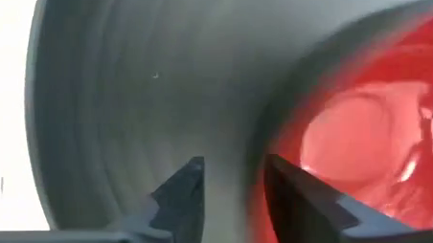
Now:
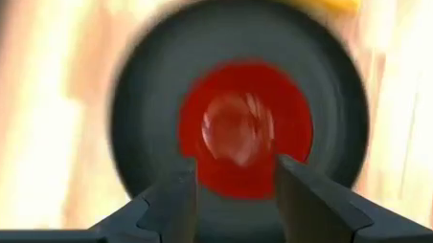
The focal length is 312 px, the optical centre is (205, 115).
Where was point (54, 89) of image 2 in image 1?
out of view
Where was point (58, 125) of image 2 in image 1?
out of view
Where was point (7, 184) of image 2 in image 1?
out of view
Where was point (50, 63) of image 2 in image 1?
out of view
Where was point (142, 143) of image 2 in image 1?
[131, 171]
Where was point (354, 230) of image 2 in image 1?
on the gripper
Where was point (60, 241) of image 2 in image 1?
on the gripper
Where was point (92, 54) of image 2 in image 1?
out of view
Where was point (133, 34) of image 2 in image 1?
out of view
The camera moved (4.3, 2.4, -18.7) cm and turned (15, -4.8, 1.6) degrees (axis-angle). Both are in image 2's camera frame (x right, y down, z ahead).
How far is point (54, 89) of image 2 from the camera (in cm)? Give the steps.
Match in image 1: out of view, so can't triangulate
Depth by eye ≈ 29.6 cm
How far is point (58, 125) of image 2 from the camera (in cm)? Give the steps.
Match in image 1: out of view, so can't triangulate
Depth by eye ≈ 29.6 cm
